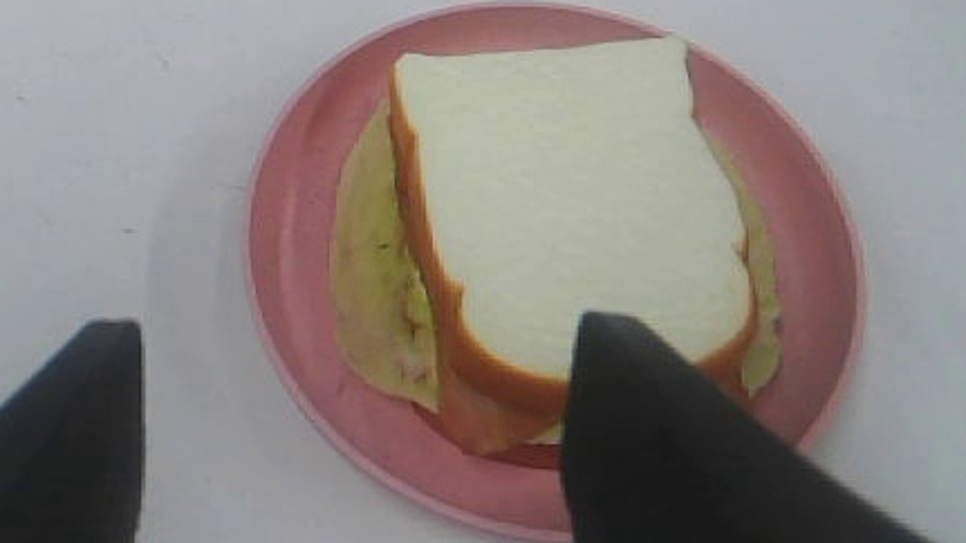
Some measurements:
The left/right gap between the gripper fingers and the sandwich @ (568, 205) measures 0.073 metres right.
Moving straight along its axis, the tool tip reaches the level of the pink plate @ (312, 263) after 0.249 metres.
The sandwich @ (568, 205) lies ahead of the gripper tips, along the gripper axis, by 0.222 metres.
